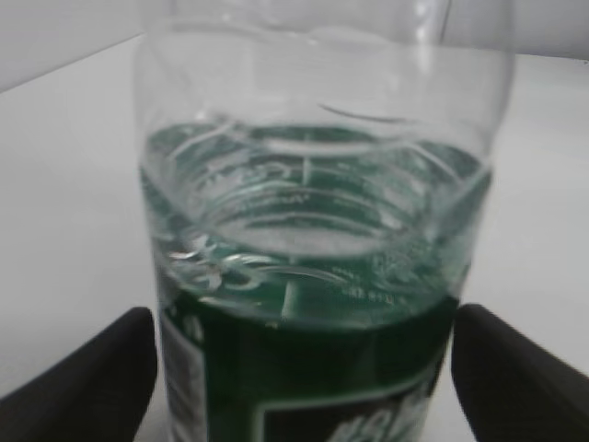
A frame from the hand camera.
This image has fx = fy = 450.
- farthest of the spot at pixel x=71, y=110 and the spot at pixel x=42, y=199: The spot at pixel x=71, y=110
